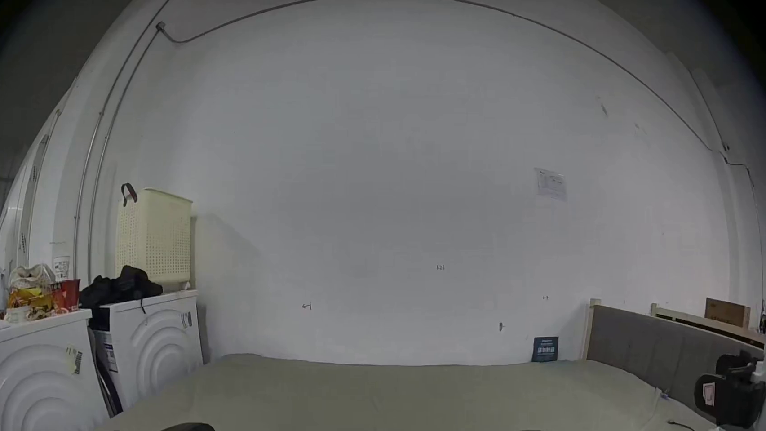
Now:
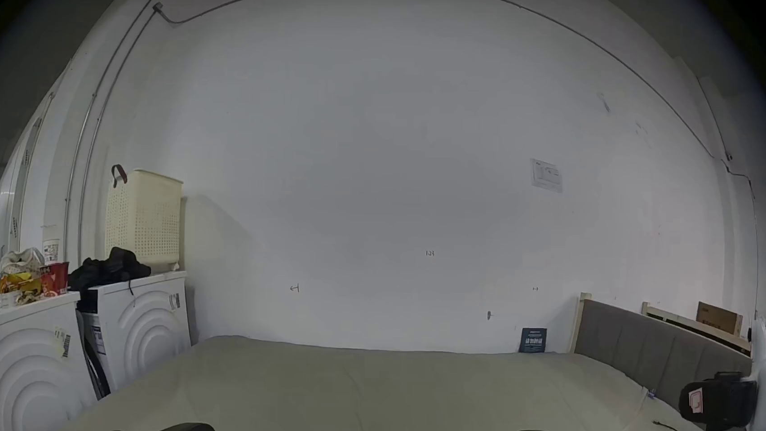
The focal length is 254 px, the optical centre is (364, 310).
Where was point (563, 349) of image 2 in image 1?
[575, 356]
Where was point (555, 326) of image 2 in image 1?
[566, 333]
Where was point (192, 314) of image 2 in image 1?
[203, 332]
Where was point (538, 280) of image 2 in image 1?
[547, 289]
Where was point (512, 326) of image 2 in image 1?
[524, 336]
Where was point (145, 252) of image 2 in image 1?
[156, 271]
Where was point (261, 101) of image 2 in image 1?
[267, 120]
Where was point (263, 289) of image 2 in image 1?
[274, 306]
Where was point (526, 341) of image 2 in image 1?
[539, 351]
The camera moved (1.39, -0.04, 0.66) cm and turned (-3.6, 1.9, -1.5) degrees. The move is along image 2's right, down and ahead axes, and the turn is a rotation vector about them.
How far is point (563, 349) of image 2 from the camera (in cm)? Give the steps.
Same point in image 1: (575, 356)
Lens distortion: too large to triangulate
Depth ≈ 120.3 cm
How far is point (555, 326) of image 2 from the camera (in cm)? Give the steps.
Same point in image 1: (566, 333)
Lens distortion: too large to triangulate
Depth ≈ 118.8 cm
